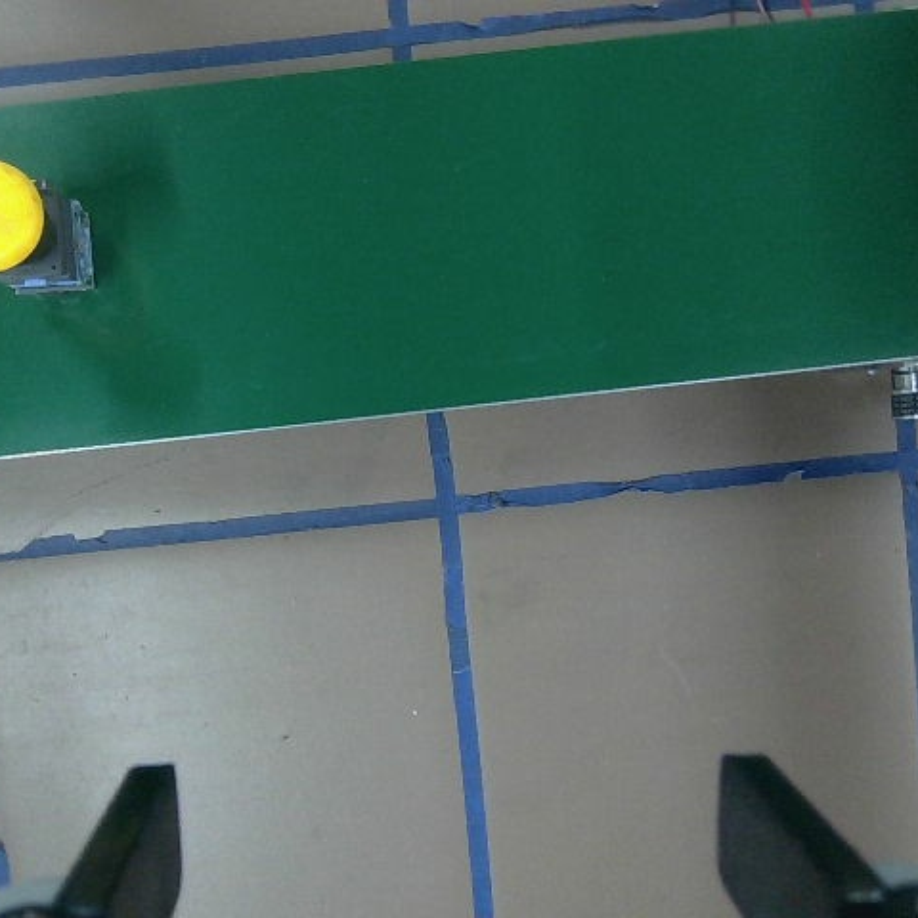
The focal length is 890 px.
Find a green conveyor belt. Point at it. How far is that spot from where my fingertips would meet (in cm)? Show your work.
Where the fingertips would meet: pixel (442, 779), depth ≈ 16.0 cm
Green conveyor belt: pixel (710, 205), depth ≈ 38.0 cm
Forward = object depth − fingertip depth = 38.0 − 16.0 = 22.0 cm
Right of the fingertips ≈ 13.1 cm
Down from the fingertips ≈ -16.6 cm
Straight-line distance = √(forward² + right² + down²) = √(22.0² + 13.1² + (-16.6)²) = 30.5 cm
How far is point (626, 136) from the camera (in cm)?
38.1
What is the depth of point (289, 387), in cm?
38.1
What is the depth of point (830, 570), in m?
0.456
